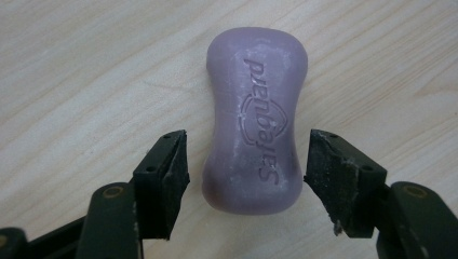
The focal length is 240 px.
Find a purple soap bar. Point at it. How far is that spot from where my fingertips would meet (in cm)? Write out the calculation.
Where the fingertips would meet: pixel (249, 145), depth ≈ 11.4 cm
Purple soap bar: pixel (256, 56), depth ≈ 10.6 cm
Forward = object depth - fingertip depth = 10.6 - 11.4 = -0.8 cm
Right of the fingertips ≈ 0.3 cm
Down from the fingertips ≈ -4.0 cm
Straight-line distance = √(forward² + right² + down²) = √((-0.8)² + 0.3² + (-4.0)²) = 4.1 cm
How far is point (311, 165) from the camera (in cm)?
9.8
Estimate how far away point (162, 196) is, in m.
0.069
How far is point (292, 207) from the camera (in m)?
0.140
